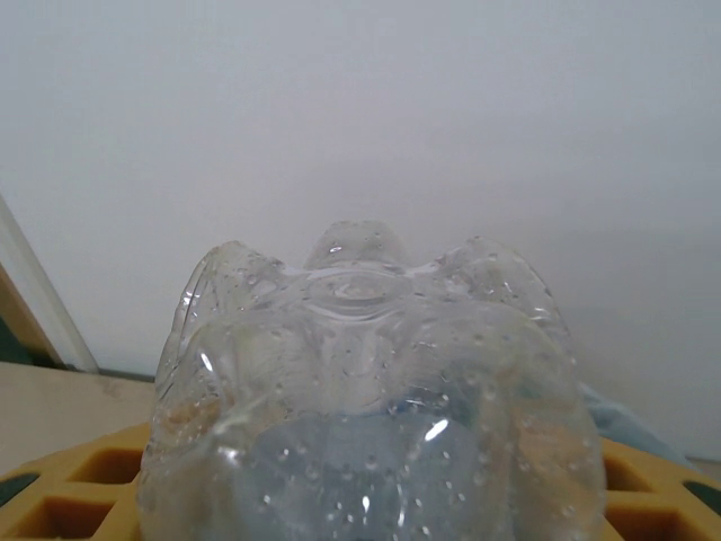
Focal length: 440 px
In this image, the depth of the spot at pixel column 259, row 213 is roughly 0.439 m.
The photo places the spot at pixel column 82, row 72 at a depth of 0.391 m.
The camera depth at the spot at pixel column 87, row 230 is 0.509 m.
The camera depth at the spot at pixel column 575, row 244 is 0.383 m.
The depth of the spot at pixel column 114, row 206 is 0.477 m.
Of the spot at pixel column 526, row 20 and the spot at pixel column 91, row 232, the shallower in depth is the spot at pixel column 526, row 20.
